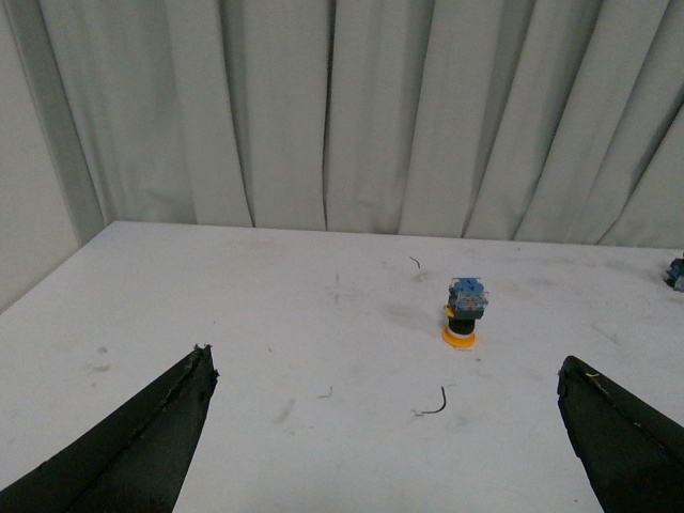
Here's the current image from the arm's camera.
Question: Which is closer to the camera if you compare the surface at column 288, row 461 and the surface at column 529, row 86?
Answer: The surface at column 288, row 461.

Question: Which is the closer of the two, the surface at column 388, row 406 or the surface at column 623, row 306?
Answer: The surface at column 388, row 406.

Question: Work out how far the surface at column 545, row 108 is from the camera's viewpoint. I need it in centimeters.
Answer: 57.2 centimeters.

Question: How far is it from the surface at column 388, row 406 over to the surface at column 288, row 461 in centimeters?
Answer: 10.5 centimeters.

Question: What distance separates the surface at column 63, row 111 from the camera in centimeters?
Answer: 57.2 centimeters.

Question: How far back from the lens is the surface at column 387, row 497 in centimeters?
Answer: 32.4 centimeters.

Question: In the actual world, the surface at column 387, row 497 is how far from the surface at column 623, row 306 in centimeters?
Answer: 42.8 centimeters.

